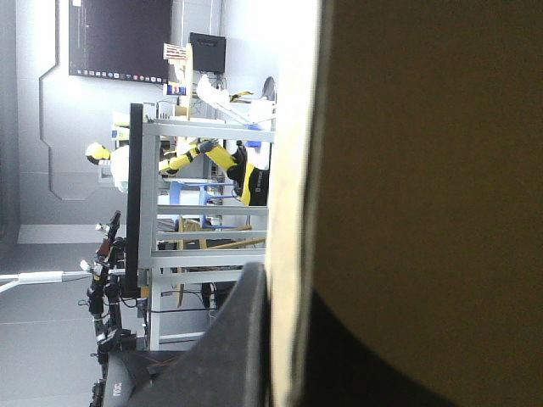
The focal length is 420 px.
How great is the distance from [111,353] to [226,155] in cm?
195.1

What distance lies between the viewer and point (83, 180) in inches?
210.22

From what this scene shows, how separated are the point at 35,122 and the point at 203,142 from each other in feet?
9.195

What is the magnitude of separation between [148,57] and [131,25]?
39.5 centimetres

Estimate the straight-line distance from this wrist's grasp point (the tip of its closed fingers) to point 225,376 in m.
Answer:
0.054

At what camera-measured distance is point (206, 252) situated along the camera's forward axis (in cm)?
189.9

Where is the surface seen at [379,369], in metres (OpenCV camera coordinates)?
(0.018, 0.030, 0.067)

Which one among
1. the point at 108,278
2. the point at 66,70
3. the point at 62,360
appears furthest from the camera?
the point at 66,70

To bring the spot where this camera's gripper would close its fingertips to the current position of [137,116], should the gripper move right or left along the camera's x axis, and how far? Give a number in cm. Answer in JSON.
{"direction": "left", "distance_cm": 48.3}

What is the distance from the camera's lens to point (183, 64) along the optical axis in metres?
3.300

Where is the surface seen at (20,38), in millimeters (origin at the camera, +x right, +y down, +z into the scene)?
(-2776, -1619, 4764)

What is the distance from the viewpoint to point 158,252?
1.817 m

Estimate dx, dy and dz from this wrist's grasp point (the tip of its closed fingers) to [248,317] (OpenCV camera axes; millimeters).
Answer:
(-6, -4, -34)

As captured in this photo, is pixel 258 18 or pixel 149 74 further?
pixel 149 74

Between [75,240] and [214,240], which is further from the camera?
[75,240]

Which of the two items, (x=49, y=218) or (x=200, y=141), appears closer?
(x=200, y=141)

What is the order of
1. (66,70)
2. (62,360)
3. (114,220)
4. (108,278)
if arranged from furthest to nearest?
(66,70) → (62,360) → (114,220) → (108,278)

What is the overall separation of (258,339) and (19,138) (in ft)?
18.996

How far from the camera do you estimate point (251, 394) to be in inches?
2.42

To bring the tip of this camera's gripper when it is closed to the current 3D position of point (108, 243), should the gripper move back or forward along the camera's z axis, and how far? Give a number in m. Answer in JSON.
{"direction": "forward", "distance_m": 1.986}

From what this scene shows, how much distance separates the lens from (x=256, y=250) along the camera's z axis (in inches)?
79.98

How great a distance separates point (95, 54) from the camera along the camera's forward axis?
4.942 meters

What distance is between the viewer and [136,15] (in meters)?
4.959

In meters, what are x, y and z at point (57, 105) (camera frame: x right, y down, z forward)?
(-2.497, -0.912, 5.022)

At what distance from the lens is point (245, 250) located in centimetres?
200.3

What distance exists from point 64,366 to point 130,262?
1884 millimetres

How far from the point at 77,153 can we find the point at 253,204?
293.5 cm
